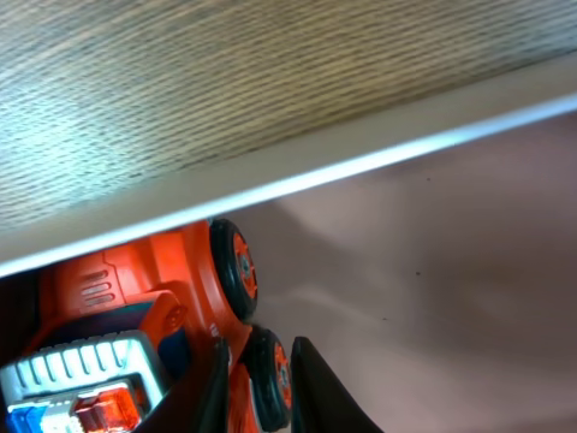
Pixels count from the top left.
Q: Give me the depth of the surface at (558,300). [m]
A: Its depth is about 0.146 m.
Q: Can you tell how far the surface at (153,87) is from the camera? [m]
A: The surface at (153,87) sits about 0.134 m away.
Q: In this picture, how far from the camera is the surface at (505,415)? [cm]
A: Looks like 15.9 cm.
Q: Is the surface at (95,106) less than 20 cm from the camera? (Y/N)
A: Y
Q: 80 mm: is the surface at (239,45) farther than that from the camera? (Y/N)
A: Y
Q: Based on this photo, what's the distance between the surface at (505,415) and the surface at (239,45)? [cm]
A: Around 17.3 cm, point to point.
